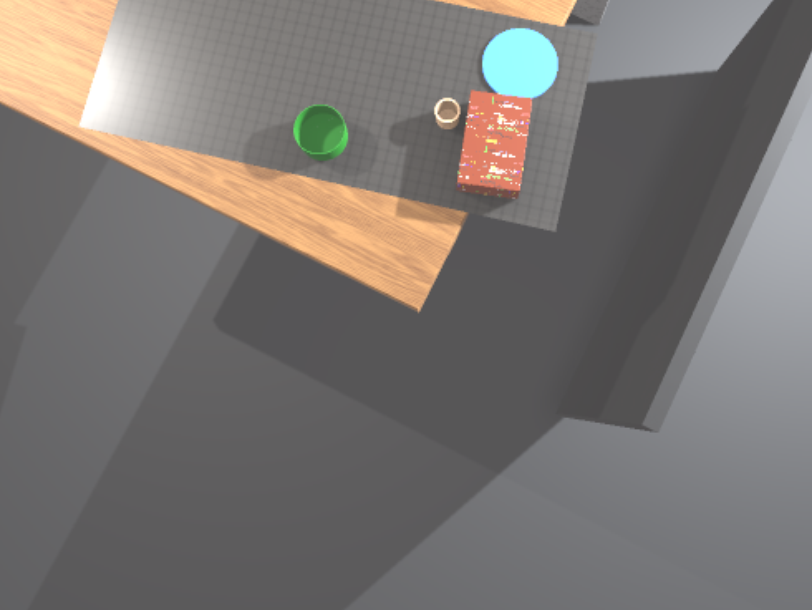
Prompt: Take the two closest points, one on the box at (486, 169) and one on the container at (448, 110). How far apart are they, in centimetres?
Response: 1.0 cm

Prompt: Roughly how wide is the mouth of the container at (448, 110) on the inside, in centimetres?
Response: 2.7 cm

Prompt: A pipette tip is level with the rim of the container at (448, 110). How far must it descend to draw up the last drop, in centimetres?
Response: 2.9 cm

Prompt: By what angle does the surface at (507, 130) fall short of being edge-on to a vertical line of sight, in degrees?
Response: 90 deg

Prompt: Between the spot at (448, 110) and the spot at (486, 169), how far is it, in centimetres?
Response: 11.2 cm

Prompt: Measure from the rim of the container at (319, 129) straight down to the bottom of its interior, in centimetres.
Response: 2.9 cm

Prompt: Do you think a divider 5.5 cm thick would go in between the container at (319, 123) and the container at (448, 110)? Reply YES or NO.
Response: YES

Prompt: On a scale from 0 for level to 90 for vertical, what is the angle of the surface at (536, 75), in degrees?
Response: 0 deg

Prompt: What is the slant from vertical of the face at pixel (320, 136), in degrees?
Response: 90 deg

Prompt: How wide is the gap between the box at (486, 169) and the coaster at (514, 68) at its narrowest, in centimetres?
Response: 0.9 cm

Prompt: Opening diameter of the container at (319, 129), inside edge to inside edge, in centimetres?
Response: 6.5 cm

